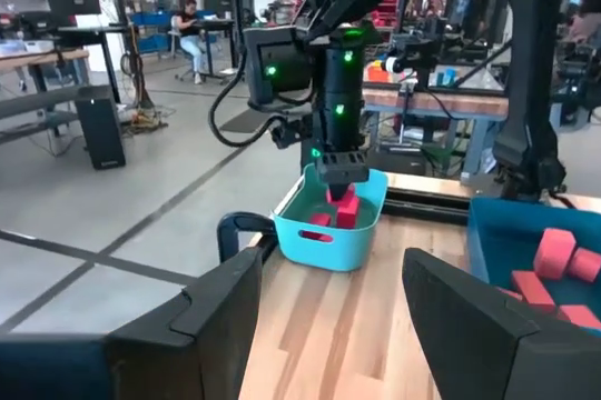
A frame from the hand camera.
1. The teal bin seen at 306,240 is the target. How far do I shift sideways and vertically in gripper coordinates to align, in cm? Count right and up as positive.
[-1, -16]
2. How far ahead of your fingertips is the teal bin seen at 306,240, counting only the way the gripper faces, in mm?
342
